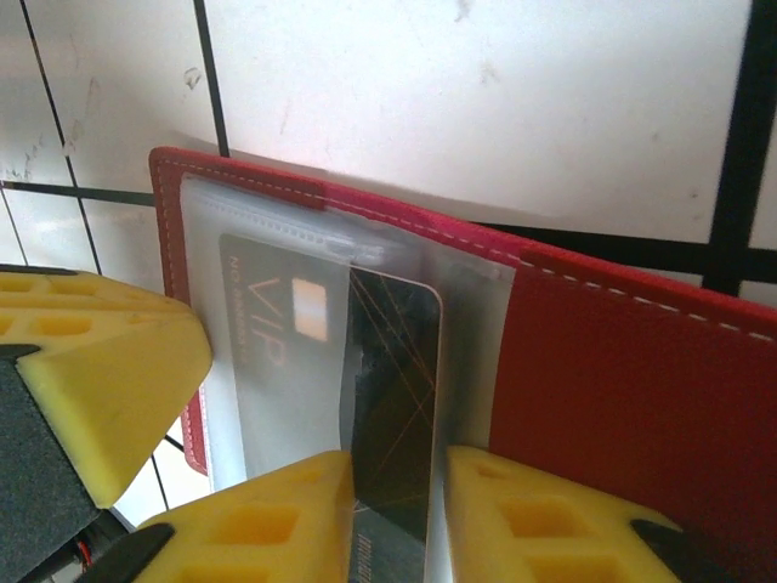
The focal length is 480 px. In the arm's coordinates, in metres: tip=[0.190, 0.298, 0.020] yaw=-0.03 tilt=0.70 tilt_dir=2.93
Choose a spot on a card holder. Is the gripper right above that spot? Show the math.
Card holder: at (631, 389)
Going straight down, the gripper lands at: (398, 473)
Gap right in the picture ≈ 0.037 m
Gap up in the picture ≈ 0.030 m
Picture right, in the arm's axes = (cos(yaw), sin(yaw)) = (cos(-0.03), sin(-0.03)) = (1.000, -0.030)
Picture up, in the arm's axes = (-sin(yaw), cos(yaw)) = (0.030, 1.000)
Move = gap right × picture right + gap up × picture up = 0.037 × (1.000, -0.030) + 0.030 × (0.030, 1.000) = (0.038, 0.029) m
Goal = tip + move = (0.190, 0.298) + (0.038, 0.029) = (0.228, 0.327) m
Distance to move = √(0.038² + 0.029²) = 0.048 m
Lined up (within 0.02 m)? 0.048 ≥ 0.02, so no
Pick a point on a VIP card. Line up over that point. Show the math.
VIP card: at (279, 328)
Going straight down, the gripper lands at: (398, 473)
Gap right in the picture ≈ -0.030 m
Gap up in the picture ≈ 0.024 m
Picture right, in the arm's axes = (cos(yaw), sin(yaw)) = (cos(-0.03), sin(-0.03)) = (1.000, -0.030)
Picture up, in the arm's axes = (-sin(yaw), cos(yaw)) = (0.030, 1.000)
Move = gap right × picture right + gap up × picture up = -0.030 × (1.000, -0.030) + 0.024 × (0.030, 1.000) = (-0.029, 0.025) m
Goal = tip + move = (0.190, 0.298) + (-0.029, 0.025) = (0.161, 0.323) m
Distance to move = √((-0.029)² + 0.025²) = 0.038 m
Already lined up (within 0.02 m)? 0.038 ≥ 0.02, so no
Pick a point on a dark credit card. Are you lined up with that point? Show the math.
Dark credit card: at (395, 364)
Going straight down, the gripper lands at: (398, 473)
Gap right in the picture ≈ 0.002 m
Gap up in the picture ≈ 0.025 m
Picture right, in the arm's axes = (cos(yaw), sin(yaw)) = (cos(-0.03), sin(-0.03)) = (1.000, -0.030)
Picture up, in the arm's axes = (-sin(yaw), cos(yaw)) = (0.030, 1.000)
Move = gap right × picture right + gap up × picture up = 0.002 × (1.000, -0.030) + 0.025 × (0.030, 1.000) = (0.003, 0.025) m
Goal = tip + move = (0.190, 0.298) + (0.003, 0.025) = (0.193, 0.323) m
Distance to move = √(0.003² + 0.025²) = 0.025 m
Lined up (within 0.02 m)? 0.025 ≥ 0.02, so no
